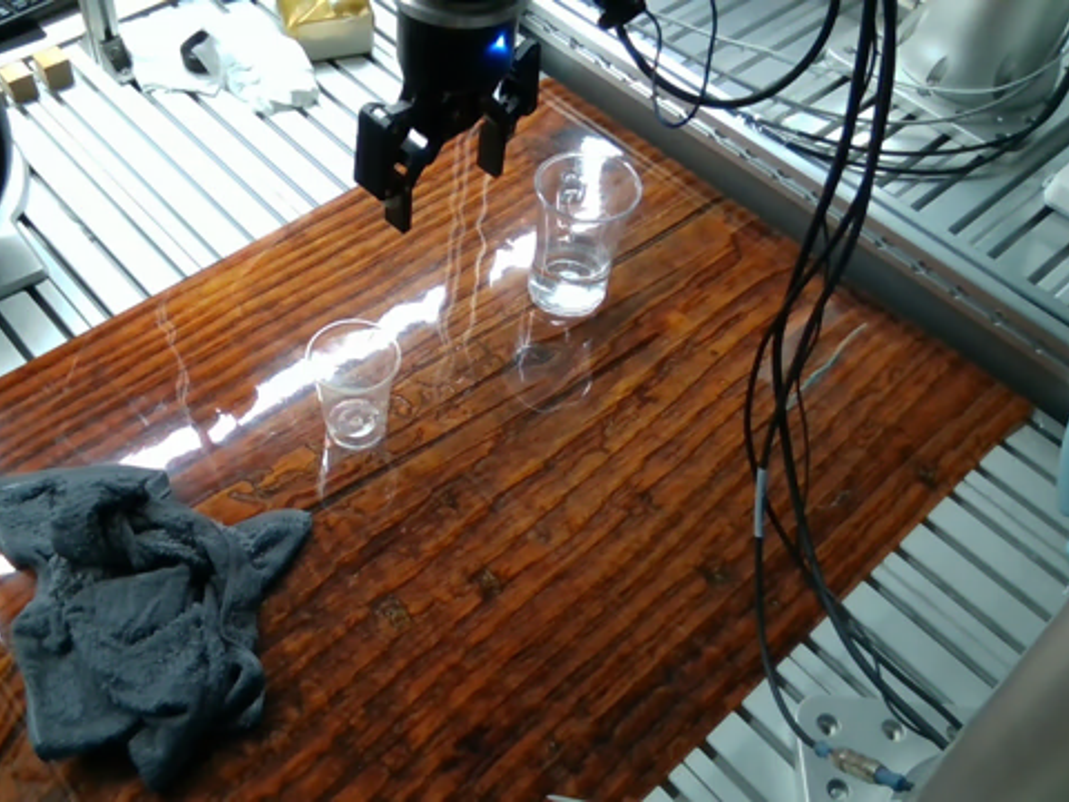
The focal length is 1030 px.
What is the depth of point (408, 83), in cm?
64.2
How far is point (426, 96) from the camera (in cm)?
64.3
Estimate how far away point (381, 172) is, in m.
0.657
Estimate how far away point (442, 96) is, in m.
0.653
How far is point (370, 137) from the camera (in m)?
0.654
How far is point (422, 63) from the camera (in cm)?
62.4
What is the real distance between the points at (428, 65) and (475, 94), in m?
0.058
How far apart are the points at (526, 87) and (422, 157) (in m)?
0.100
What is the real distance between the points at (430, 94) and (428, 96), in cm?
0.2
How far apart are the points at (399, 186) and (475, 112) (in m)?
0.072
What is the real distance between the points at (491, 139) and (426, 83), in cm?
11.8
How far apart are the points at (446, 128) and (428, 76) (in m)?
0.045
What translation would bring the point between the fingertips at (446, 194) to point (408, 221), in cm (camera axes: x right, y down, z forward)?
-2.7, 2.4, -3.0
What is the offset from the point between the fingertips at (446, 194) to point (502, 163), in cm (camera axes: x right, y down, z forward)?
4.1, -2.4, 0.5
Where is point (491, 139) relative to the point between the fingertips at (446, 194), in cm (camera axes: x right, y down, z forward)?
3.2, -3.9, -0.3
